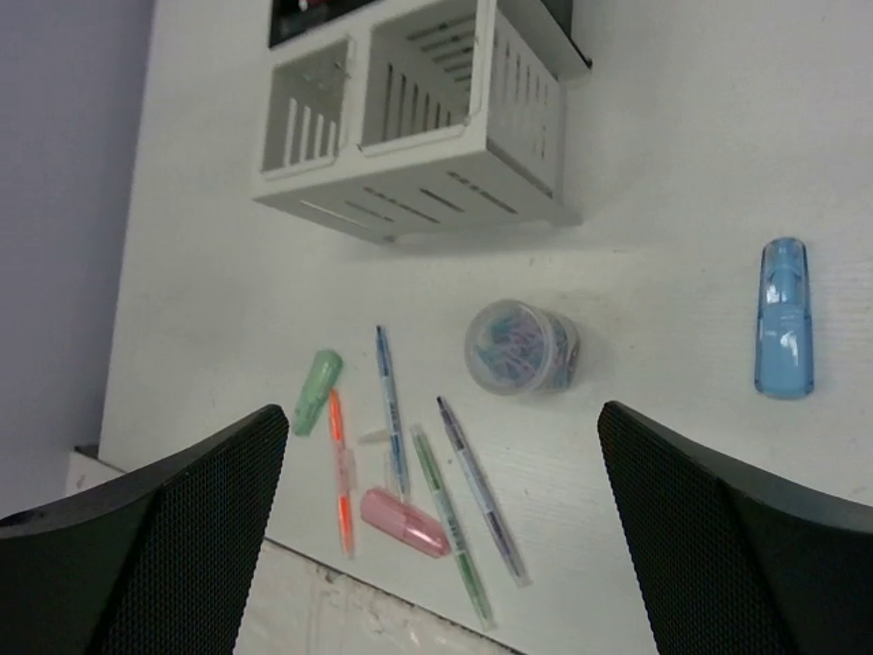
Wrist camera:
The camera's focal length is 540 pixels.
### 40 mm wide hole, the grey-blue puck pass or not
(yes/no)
no

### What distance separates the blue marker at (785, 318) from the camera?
281 mm.

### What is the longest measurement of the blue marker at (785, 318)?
Approximately 86 mm.

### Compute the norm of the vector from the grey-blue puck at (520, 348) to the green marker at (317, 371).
Just about 226 mm.

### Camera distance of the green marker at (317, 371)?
The camera is 482 mm from the green marker at (317, 371).

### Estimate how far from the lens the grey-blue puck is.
Depth: 325 mm.

